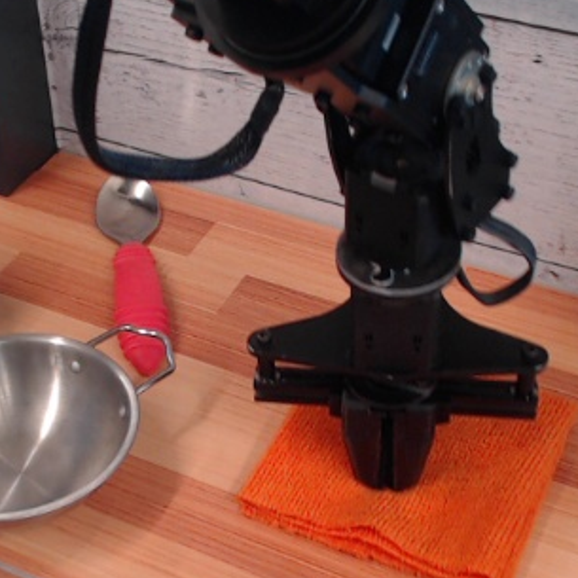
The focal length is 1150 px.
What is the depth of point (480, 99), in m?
0.309
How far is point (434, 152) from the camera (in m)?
0.310
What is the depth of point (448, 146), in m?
0.314
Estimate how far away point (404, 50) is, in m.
0.286
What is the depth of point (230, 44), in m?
0.259
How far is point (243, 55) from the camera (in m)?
0.256
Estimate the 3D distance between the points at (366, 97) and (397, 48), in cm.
1.5
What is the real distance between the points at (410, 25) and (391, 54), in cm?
0.9
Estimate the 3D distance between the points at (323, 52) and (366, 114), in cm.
4.1
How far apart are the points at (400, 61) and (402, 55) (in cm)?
0.1
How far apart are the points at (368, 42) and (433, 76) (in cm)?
4.9
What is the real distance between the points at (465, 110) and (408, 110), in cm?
3.1
